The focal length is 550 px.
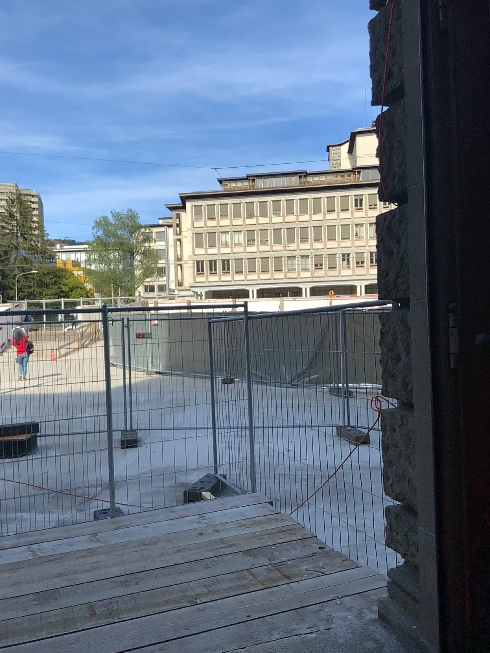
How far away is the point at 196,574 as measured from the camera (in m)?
3.39

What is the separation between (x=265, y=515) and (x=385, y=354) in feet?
7.08

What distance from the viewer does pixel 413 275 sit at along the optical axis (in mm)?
2447

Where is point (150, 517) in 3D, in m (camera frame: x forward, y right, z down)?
(4.54, -0.78, 1.66)

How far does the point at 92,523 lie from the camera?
444 cm

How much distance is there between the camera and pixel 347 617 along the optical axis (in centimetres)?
285

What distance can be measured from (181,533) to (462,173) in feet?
10.7

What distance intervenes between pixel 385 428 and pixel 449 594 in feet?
3.23

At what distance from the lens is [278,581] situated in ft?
10.7

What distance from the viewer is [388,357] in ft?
9.27

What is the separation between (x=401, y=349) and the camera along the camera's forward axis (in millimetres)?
2691

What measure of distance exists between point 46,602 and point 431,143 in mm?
3118

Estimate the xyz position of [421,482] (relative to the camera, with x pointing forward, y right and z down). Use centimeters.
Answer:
(246, 80, 74)

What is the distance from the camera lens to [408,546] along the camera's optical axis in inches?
103

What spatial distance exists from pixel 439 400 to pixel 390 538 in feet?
3.98

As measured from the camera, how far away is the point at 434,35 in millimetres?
1962

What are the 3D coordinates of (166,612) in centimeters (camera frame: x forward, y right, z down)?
(296, -42, 159)
